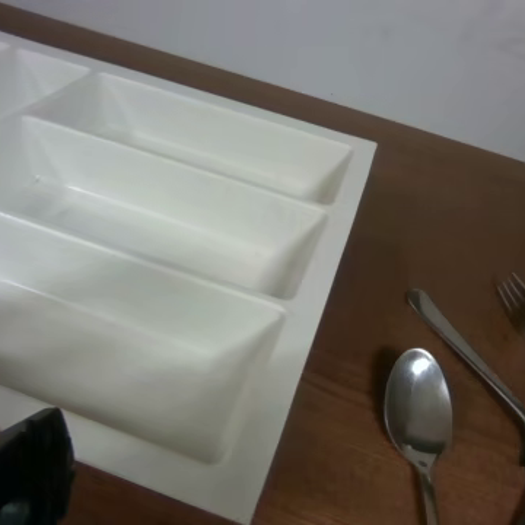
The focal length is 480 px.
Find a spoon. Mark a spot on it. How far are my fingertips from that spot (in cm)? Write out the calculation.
Where the fingertips would meet: pixel (296, 434), depth ≈ 9.5 cm
Spoon: pixel (417, 409), depth ≈ 25.7 cm
Forward = object depth - fingertip depth = 25.7 - 9.5 = 16.2 cm
Right of the fingertips ≈ 6.6 cm
Down from the fingertips ≈ 4.6 cm
Straight-line distance = sqrt(forward^2 + right^2 + down^2) = sqrt(16.2^2 + 6.6^2 + 4.6^2) = 18.1 cm
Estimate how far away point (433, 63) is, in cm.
54.8
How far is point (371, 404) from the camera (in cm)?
27.5
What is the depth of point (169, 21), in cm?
59.7
